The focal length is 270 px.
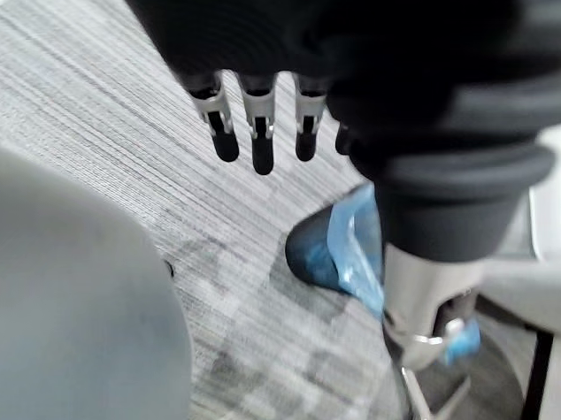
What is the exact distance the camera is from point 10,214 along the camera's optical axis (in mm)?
155

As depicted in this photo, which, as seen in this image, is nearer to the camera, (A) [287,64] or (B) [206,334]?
(A) [287,64]

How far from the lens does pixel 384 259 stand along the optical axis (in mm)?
67

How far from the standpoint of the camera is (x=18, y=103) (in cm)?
47.6

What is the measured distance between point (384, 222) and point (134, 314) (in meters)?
0.199

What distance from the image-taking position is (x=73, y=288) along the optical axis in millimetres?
158

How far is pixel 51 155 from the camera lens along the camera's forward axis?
0.481 metres

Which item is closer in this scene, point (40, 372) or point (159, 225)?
point (40, 372)

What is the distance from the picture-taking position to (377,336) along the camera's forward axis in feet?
2.207

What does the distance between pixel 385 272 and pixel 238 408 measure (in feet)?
1.956

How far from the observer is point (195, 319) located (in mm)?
517

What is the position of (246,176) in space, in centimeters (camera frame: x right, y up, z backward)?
(-7.7, 7.7, -61.1)

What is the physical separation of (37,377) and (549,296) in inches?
30.10

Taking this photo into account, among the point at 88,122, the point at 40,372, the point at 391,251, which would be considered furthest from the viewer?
the point at 88,122

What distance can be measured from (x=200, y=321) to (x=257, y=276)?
5.57 inches

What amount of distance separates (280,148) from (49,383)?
59.4cm

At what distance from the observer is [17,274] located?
0.139 m

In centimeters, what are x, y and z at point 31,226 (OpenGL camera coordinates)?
(-14.8, -1.0, -16.2)

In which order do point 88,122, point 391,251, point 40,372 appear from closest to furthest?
point 391,251, point 40,372, point 88,122

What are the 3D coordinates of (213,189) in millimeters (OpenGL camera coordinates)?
(-143, 44, -578)

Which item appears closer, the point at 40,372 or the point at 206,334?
the point at 40,372

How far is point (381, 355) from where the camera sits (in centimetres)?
66.8

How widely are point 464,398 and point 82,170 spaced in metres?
1.106
